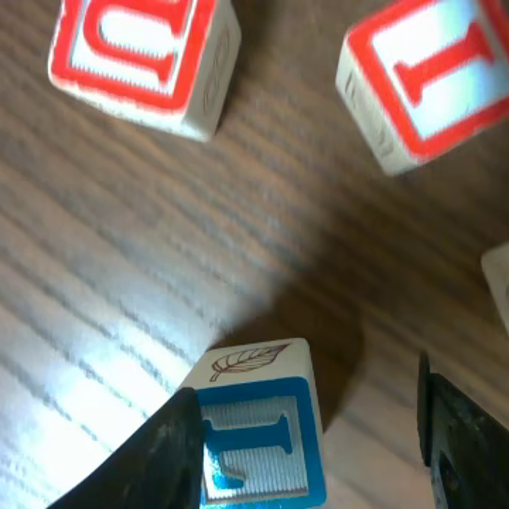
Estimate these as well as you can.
Q: The white cube at (252, 379) stays put; if you carried the red-lettered cube at (437, 77) there, would you move it right or left across the image?
1) right
2) left
A: 2
Q: Is the white cube at (252, 379) down or up from the red-lettered cube at (437, 77), going by the image?
1) down
2) up
A: 1
